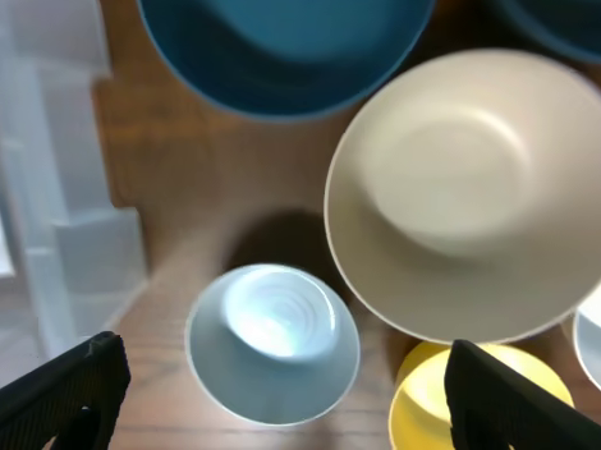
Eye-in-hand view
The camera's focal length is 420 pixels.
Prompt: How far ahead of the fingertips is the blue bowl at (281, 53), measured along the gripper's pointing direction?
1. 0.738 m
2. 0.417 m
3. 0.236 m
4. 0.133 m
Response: 3.

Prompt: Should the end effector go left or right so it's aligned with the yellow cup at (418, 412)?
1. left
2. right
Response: 2.

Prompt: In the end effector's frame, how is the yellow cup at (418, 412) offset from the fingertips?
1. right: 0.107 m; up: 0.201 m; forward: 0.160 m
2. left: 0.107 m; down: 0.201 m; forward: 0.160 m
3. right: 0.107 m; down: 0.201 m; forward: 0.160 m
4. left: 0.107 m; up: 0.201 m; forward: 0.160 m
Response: 3.

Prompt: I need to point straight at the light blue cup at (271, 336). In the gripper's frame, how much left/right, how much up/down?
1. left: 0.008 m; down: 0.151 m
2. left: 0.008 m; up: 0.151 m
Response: 1.

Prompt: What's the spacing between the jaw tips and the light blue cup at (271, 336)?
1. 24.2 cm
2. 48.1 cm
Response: 1.

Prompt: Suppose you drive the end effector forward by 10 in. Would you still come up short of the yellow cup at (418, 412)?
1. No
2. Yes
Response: 1.

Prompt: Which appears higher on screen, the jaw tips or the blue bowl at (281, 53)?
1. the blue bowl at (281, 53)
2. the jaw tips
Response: 1.

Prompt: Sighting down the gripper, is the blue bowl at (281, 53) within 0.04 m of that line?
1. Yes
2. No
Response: 2.

